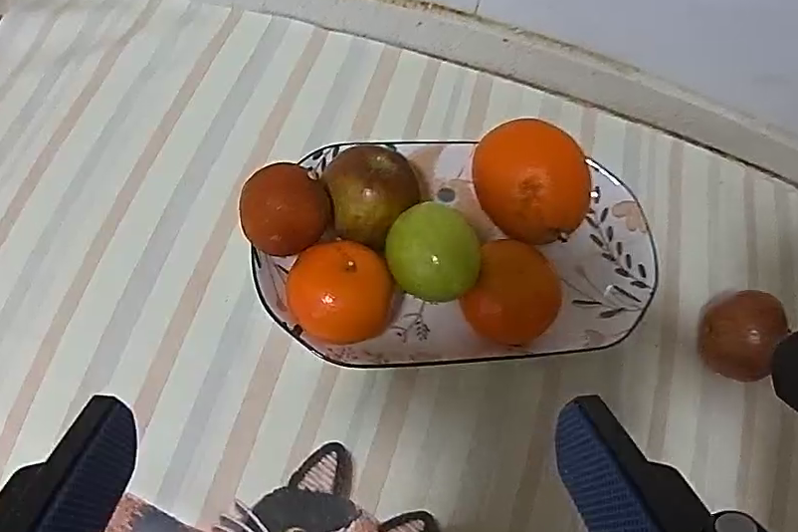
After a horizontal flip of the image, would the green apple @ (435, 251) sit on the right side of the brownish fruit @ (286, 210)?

No.

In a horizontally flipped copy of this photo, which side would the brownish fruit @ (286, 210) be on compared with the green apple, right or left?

Right.

